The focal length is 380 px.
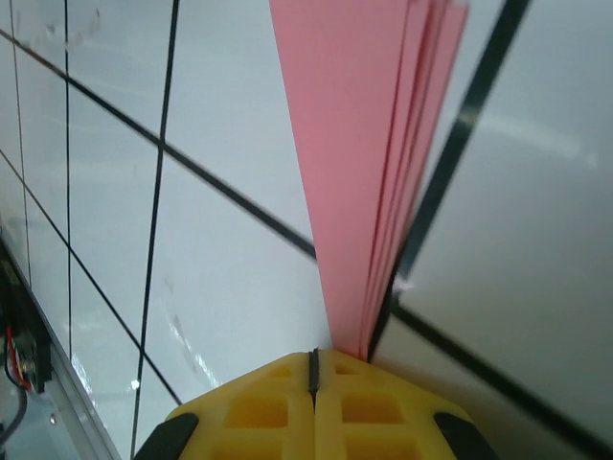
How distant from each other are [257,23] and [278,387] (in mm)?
85

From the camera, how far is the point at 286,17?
8.6cm

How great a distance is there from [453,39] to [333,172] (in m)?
0.034

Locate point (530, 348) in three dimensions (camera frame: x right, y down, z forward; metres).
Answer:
(0.038, 0.019, 0.063)

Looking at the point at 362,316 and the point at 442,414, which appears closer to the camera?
the point at 442,414

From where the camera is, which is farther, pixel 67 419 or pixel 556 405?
pixel 67 419

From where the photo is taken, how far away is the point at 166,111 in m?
0.130

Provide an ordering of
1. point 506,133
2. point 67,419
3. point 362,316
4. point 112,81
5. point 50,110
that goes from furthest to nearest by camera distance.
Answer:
point 67,419 > point 50,110 > point 112,81 > point 362,316 > point 506,133

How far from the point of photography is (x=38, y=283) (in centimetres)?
30.8

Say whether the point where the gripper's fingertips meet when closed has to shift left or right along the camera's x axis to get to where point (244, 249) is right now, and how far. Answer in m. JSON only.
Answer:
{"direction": "left", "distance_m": 0.020}

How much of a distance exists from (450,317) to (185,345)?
0.109 metres

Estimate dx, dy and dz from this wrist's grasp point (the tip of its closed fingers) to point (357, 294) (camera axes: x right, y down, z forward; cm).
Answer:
(1.0, -2.1, -0.8)

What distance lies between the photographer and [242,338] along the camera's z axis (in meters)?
0.119

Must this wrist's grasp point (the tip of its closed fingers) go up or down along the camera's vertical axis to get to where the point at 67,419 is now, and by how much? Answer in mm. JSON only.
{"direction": "down", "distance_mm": 112}

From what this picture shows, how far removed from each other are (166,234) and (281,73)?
80 millimetres

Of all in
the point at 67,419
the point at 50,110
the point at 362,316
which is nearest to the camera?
the point at 362,316

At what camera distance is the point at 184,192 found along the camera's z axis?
0.130 meters

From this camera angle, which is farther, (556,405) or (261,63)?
(261,63)

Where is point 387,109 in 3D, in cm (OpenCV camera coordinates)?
(1.6, -2.4, 7.3)

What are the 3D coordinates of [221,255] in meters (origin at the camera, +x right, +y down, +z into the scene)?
(-0.027, 0.007, 0.120)

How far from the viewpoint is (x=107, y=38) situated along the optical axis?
0.498 ft

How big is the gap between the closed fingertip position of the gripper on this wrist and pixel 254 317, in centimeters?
2.9

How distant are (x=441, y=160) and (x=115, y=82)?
0.466 ft

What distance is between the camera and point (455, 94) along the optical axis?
2.55 inches

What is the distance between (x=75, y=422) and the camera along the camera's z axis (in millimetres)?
284

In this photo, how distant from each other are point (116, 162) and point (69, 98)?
0.201ft

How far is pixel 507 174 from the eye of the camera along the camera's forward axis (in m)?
0.061
